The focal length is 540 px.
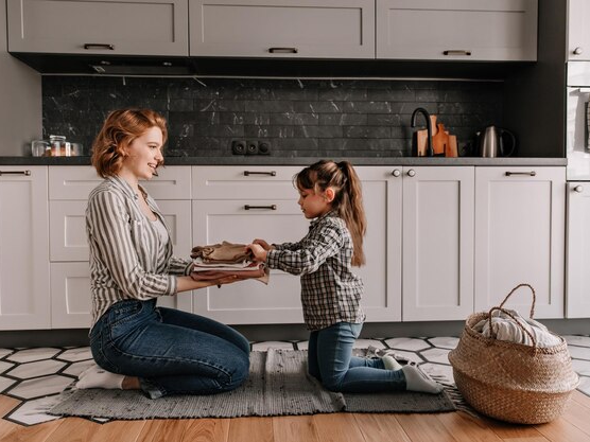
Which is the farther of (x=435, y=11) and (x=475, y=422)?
(x=435, y=11)

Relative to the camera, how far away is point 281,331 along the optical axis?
2.68 metres

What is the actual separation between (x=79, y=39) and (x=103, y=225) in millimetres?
1447

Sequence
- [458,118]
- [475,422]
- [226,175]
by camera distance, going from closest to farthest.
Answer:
[475,422] → [226,175] → [458,118]

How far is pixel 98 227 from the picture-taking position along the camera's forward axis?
1715 millimetres

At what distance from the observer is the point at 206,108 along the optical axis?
3.22 metres

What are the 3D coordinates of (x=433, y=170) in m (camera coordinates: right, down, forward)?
(0.68, -0.25, 2.64)

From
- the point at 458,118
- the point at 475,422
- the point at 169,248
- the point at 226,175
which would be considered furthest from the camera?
the point at 458,118

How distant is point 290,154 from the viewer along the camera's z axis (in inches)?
127

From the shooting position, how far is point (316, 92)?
10.7 ft

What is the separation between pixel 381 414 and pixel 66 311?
159 centimetres

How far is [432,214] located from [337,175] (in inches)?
36.9

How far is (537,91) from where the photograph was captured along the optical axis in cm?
295

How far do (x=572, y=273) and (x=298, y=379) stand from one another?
156cm

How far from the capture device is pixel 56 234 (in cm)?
251

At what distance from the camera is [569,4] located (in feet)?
8.79

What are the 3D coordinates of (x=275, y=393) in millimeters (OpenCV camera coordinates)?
(-69, 607, 1890)

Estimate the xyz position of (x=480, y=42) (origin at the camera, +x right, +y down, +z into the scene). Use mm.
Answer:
(990, -953, 2883)

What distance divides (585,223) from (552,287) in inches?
14.2

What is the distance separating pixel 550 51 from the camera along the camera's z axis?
2.81 meters

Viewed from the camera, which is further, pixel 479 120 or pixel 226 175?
pixel 479 120

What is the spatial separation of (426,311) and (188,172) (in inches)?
52.8

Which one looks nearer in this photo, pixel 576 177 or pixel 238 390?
pixel 238 390
